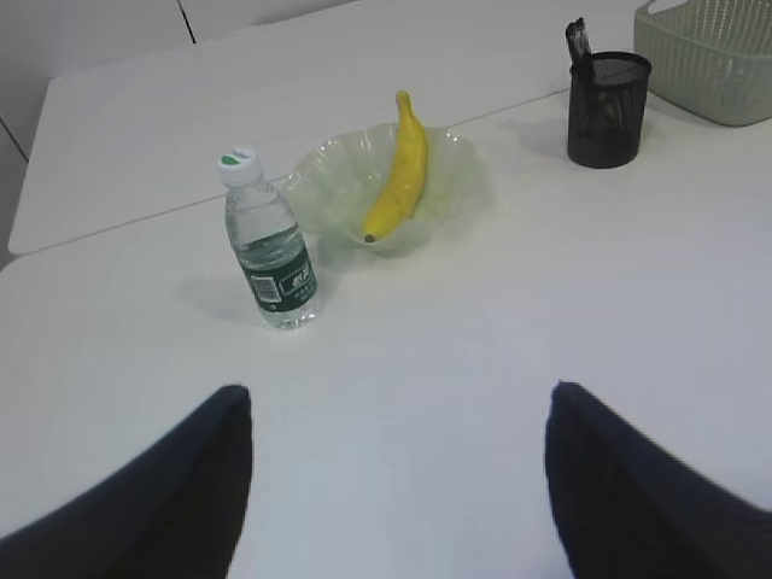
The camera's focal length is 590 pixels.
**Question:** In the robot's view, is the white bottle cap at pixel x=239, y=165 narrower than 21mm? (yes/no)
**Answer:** no

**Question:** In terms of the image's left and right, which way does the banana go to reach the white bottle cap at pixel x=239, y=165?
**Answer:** left

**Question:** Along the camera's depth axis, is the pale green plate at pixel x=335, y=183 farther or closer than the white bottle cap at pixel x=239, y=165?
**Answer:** farther

